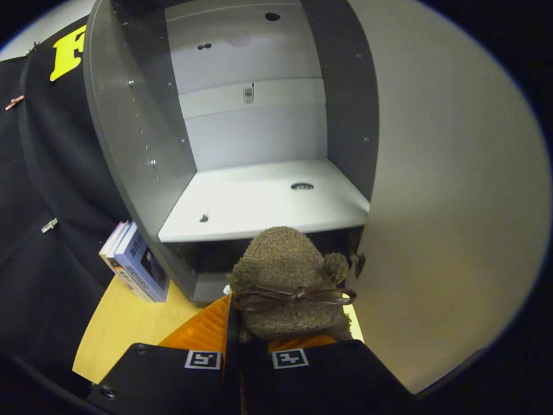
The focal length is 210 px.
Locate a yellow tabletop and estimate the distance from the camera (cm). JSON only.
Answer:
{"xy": [121, 332], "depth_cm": 35.7}

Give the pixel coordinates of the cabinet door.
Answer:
(450, 192)

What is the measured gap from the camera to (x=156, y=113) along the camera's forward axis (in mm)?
308

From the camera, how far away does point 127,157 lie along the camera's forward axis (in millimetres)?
234

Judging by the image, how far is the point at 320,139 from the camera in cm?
49.6

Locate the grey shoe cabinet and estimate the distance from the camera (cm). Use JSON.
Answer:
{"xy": [112, 127], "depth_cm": 19.7}

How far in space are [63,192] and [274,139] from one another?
0.827 meters

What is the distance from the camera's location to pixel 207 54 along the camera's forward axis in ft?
1.123

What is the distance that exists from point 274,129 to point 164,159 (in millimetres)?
265

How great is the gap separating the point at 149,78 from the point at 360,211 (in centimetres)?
46.0

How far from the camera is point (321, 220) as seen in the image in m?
0.303

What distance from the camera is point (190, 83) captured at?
1.243ft

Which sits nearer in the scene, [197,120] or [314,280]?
[314,280]

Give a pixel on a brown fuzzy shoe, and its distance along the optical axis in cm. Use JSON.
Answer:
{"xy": [288, 270], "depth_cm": 12.3}

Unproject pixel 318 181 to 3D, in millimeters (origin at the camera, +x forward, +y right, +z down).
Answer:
(408, 82, -57)

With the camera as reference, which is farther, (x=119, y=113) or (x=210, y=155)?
(x=210, y=155)

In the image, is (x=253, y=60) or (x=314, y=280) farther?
(x=253, y=60)

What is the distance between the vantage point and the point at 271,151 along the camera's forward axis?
0.507 m

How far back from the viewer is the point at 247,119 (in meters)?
0.452

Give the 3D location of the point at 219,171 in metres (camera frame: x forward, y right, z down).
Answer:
(0.504, -0.138, -0.103)

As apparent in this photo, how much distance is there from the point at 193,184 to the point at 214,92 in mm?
249
